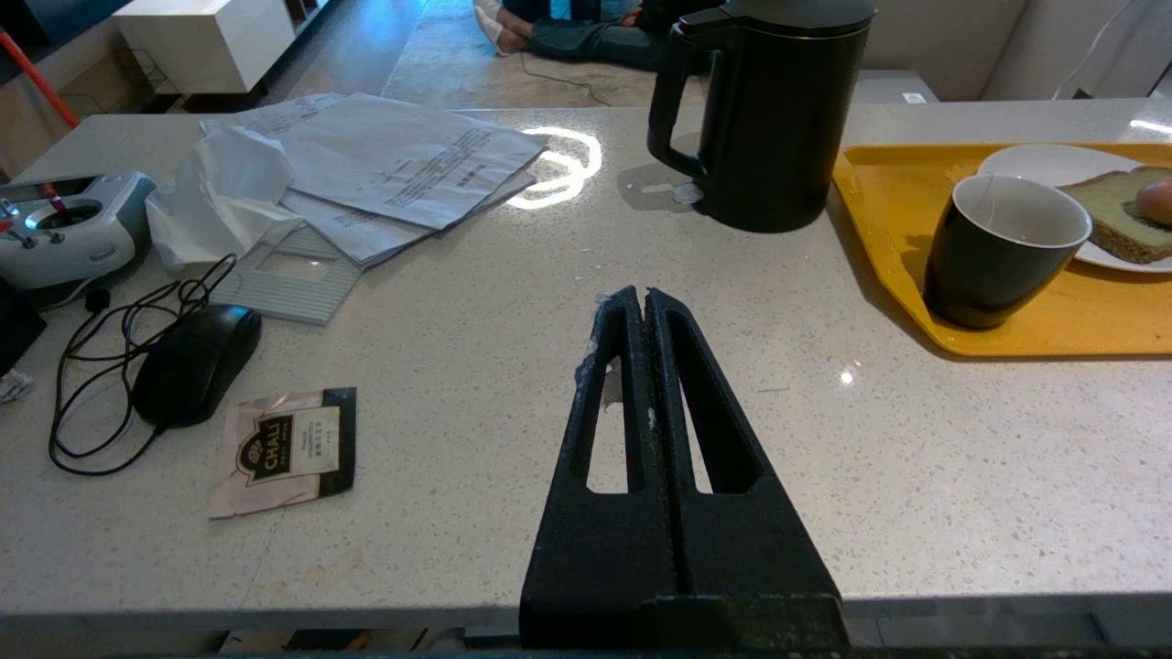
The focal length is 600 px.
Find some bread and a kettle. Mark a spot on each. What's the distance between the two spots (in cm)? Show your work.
Bread: pixel (1137, 239), depth: about 51.0 cm
Kettle: pixel (783, 44), depth: about 45.3 cm
Difference across the image: about 35.7 cm
Depth difference = 51.0 - 45.3 = 5.7 cm
Straight-line distance = sqrt(difference across the image^2 + depth difference^2) = sqrt(35.7^2 + 5.7^2) = 36.2 cm
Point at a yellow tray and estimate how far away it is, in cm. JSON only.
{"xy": [1101, 312], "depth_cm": 48.9}
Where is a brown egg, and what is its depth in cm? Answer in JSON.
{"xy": [1154, 199], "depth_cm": 51.7}
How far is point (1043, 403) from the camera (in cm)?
43.1
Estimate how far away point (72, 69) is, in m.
2.098
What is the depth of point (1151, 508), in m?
0.375
